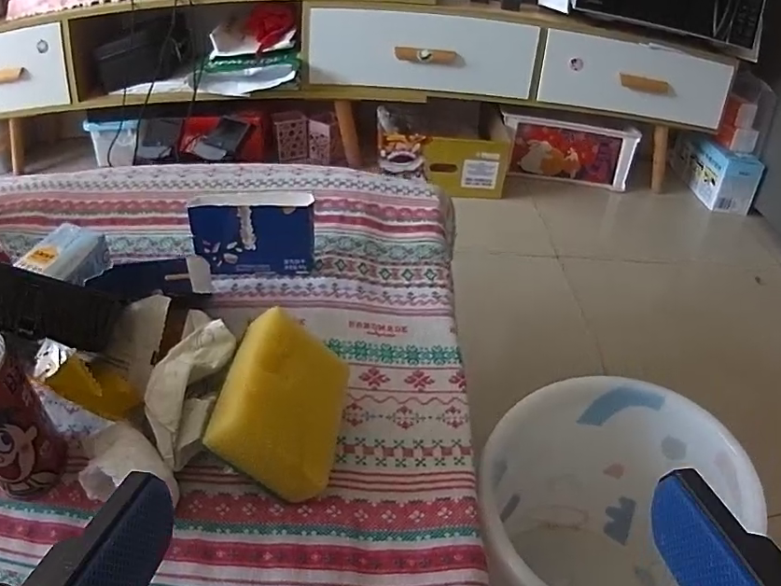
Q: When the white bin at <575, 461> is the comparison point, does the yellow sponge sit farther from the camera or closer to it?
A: Closer.
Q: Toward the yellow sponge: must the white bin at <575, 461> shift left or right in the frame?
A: Left.
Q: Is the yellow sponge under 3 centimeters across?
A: No.
